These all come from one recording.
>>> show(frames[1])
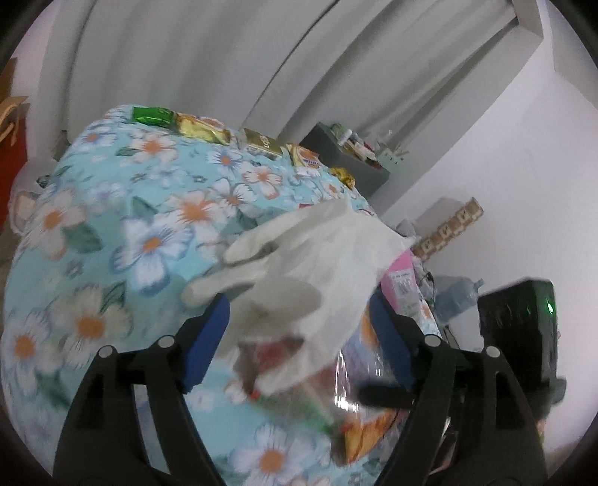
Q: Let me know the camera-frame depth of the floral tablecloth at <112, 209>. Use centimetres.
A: 14.9
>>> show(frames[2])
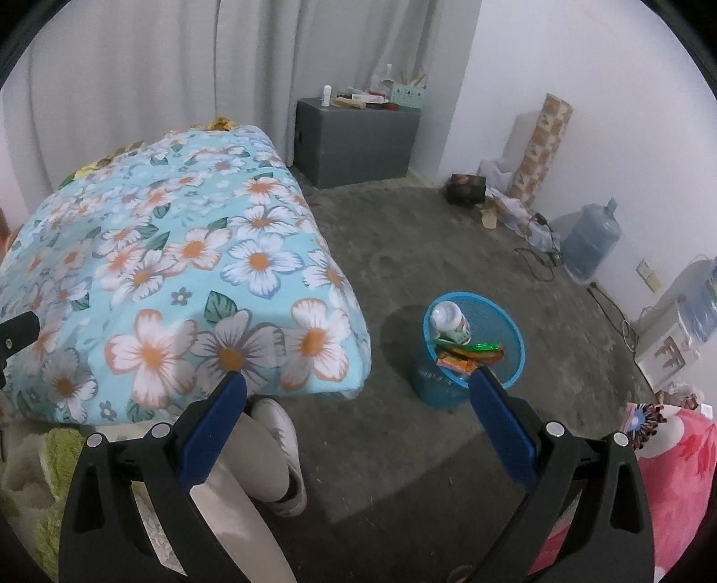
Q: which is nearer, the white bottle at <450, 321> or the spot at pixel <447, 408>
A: white bottle at <450, 321>
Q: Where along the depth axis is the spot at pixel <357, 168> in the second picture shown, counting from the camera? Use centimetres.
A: 121.5
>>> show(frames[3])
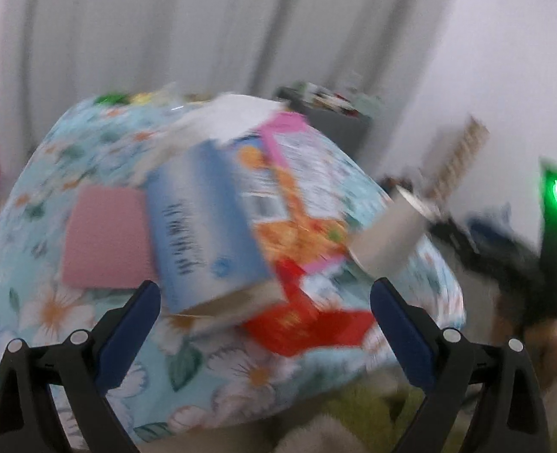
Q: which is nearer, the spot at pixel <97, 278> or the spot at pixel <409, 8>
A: spot at pixel <97, 278>
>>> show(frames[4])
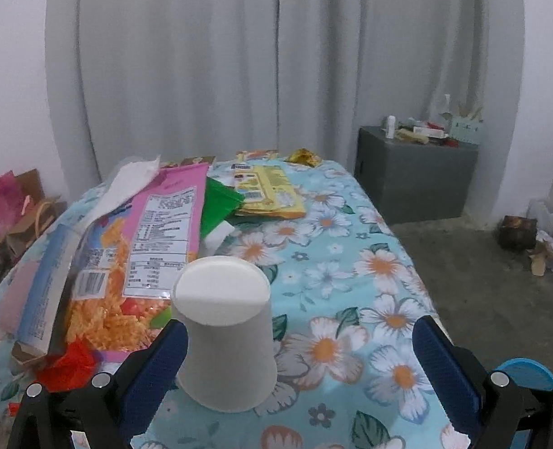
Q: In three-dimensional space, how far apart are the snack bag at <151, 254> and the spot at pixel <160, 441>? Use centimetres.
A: 15.2
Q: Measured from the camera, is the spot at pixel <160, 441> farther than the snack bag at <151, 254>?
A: No.
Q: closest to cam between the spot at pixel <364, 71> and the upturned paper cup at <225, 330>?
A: upturned paper cup at <225, 330>
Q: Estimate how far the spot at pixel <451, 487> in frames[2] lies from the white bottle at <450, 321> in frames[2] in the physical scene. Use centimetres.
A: 39.6
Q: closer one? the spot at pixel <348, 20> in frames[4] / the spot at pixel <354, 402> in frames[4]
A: spot at pixel <354, 402> in frames[4]
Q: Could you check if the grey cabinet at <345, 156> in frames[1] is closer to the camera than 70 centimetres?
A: No.
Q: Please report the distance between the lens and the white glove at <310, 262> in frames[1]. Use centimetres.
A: 15.9
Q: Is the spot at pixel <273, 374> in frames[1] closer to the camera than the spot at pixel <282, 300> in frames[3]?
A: Yes.
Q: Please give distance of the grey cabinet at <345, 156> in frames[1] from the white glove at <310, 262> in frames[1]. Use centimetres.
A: 108.7
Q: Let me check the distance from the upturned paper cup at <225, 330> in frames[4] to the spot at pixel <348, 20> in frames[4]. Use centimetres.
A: 124.9
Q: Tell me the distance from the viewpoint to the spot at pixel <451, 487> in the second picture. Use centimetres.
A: 50.4
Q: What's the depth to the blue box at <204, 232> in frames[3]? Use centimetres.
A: 17.6
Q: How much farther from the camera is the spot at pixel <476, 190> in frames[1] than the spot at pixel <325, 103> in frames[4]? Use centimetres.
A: 28.6
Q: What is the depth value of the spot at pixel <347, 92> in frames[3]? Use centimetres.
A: 142.2
